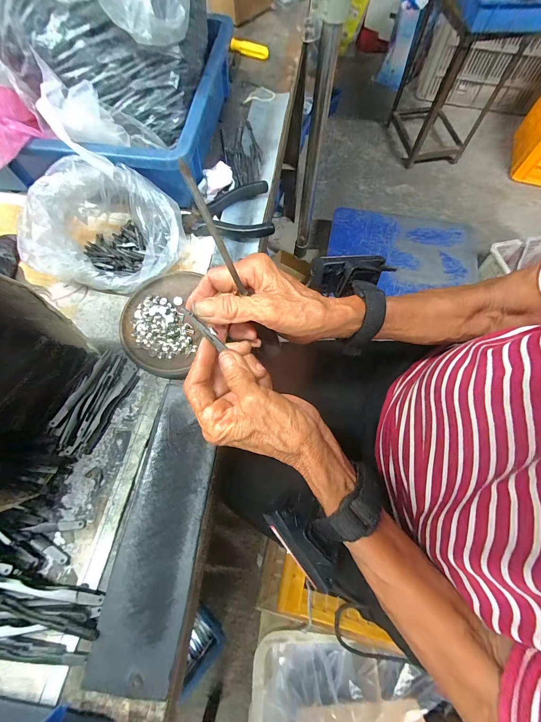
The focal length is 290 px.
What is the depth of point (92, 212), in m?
0.261
